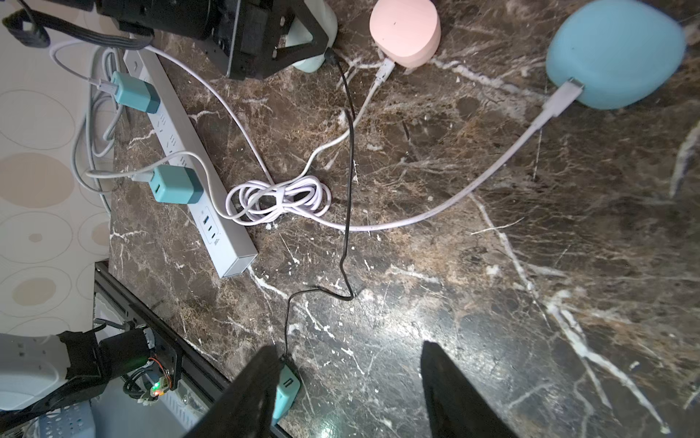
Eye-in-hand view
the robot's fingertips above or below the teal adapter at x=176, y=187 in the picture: Below
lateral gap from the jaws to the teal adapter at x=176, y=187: Left 204 millimetres
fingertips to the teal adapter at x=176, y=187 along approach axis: 206 millimetres
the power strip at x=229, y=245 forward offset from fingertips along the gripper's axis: 181 millimetres
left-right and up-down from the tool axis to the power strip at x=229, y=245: Left 142 millimetres, then down 69 millimetres
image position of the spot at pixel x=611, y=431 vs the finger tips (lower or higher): Lower
